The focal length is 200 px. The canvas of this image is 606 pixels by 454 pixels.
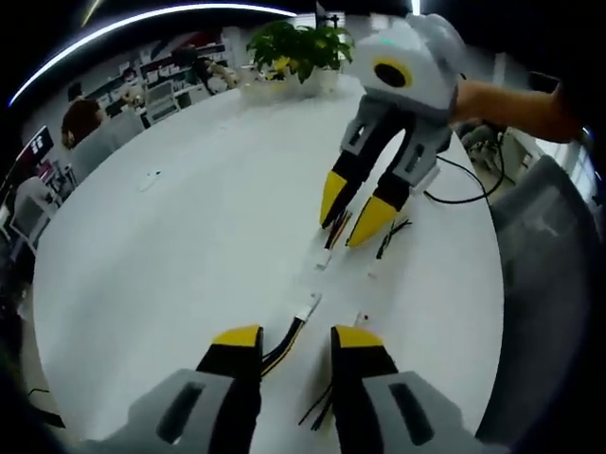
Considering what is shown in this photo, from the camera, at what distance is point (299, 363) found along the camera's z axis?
126mm

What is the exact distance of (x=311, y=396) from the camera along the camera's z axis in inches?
4.28

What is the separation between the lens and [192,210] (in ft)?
0.767

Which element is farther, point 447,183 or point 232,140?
point 232,140

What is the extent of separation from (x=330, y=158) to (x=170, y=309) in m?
0.297

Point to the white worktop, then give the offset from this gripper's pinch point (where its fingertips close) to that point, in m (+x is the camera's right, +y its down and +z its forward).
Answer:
[170, 236], offset (-0.155, -0.047, 0.082)

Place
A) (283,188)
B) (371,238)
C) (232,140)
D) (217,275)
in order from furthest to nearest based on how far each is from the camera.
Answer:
(232,140) > (283,188) > (371,238) > (217,275)

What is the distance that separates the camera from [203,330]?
0.141m

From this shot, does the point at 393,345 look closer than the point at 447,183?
Yes

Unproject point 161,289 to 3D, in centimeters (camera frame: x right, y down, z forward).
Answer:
(-14.3, 5.7, 16.3)

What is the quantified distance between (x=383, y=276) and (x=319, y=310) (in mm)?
67

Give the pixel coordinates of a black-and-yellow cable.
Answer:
[282, 346]

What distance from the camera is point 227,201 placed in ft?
0.787

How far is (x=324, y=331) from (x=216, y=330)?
0.290ft

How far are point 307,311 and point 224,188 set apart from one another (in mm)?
199

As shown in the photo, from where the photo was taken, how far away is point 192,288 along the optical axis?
16.6cm

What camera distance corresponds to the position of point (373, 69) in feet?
0.321

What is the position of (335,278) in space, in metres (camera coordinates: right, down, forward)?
(0.031, 0.039, 0.172)

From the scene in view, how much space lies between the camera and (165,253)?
0.191 metres
